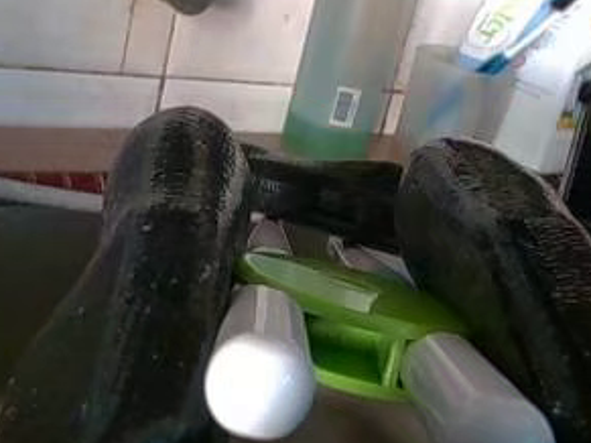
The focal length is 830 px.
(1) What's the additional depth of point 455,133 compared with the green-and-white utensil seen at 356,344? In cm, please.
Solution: approximately 50.8cm
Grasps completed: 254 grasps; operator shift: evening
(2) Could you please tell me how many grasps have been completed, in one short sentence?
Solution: 254 grasps have been completed.
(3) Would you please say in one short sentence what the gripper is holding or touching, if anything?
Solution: The gripper seems to be holding a green and white plastic object.
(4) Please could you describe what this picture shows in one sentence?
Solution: Two black gripper fingers are on either side of a green and white plastic object, with a clear container, a cup and a white tiled wall behind.
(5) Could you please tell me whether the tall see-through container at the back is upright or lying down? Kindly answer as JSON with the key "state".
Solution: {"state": "upright"}
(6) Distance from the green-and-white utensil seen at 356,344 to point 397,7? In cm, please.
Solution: approximately 47.3cm
